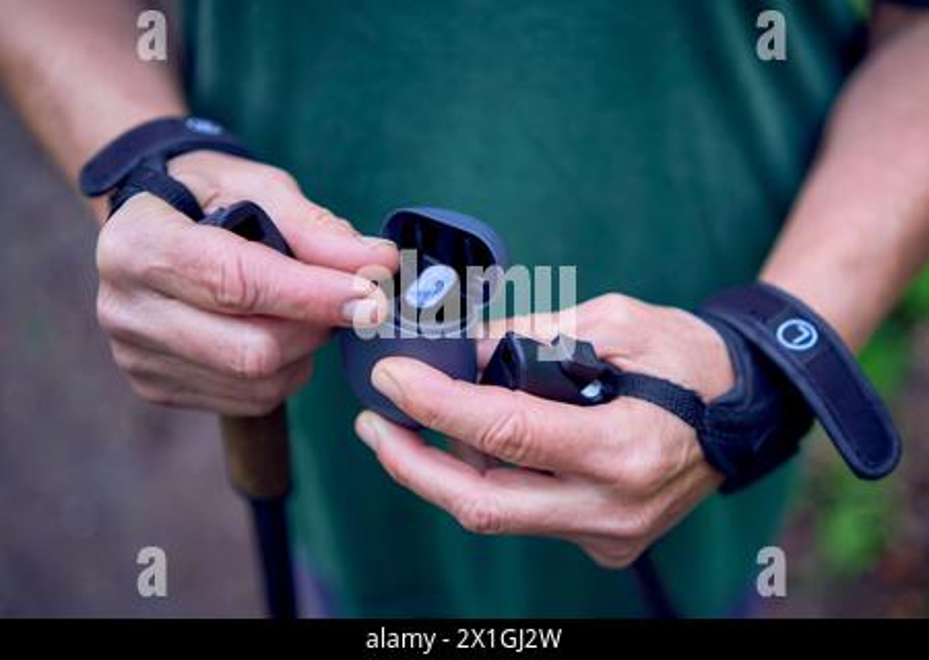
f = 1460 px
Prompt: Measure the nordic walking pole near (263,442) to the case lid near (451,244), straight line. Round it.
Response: approx. 5 in

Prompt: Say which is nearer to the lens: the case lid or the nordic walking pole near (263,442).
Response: the case lid

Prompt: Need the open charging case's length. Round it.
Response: approx. 3 in

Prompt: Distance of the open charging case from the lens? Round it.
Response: approx. 18 in

